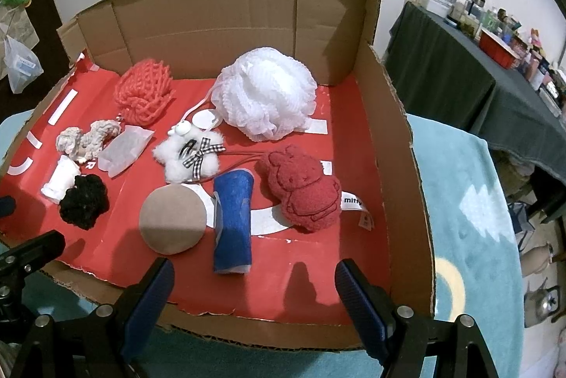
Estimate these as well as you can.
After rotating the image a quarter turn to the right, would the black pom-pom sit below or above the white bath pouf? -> Above.
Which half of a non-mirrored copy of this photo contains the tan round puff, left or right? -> Left.
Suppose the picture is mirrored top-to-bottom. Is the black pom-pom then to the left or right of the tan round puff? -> Left.
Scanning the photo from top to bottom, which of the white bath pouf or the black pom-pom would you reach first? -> The white bath pouf.
